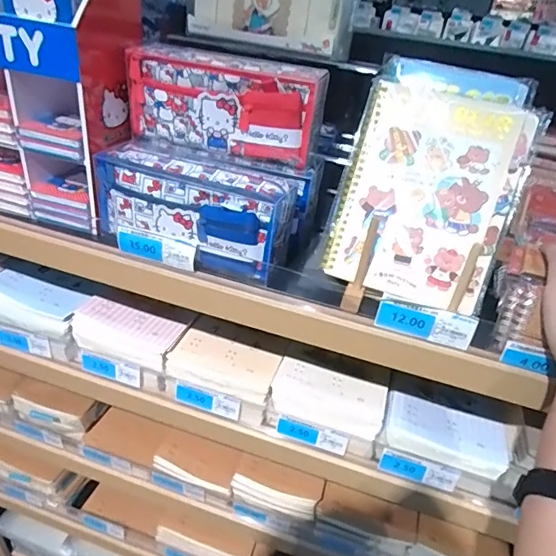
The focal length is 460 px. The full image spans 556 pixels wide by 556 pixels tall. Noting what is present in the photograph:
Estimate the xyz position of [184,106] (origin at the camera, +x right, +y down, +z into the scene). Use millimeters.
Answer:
(-109, -200, 540)

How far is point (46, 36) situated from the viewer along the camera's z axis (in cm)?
46.6

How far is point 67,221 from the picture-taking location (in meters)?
0.576

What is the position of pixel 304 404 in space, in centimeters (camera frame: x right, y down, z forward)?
(3.5, 16.8, 60.1)

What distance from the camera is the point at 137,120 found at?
568 millimetres

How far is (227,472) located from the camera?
0.724 meters

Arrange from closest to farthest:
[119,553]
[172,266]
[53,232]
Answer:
[172,266] < [53,232] < [119,553]

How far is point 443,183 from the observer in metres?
0.478

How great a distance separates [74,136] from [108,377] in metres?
0.337

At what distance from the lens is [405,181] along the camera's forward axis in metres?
0.489

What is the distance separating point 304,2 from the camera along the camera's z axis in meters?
0.570

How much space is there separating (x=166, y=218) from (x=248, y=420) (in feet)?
0.983

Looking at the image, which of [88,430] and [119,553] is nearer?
[88,430]

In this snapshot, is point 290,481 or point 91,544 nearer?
point 290,481

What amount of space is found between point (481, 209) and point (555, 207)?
148mm

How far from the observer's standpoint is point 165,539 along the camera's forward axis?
88.8cm

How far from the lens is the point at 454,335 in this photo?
0.460 metres

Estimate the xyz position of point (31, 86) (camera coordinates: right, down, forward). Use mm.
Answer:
(-274, -213, 513)

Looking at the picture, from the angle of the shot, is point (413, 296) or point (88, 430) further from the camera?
point (88, 430)

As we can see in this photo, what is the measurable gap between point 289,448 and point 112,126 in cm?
47.7

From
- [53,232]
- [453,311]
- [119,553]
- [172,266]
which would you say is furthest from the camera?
[119,553]

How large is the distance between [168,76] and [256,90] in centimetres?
10.5

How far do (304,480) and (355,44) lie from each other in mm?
647
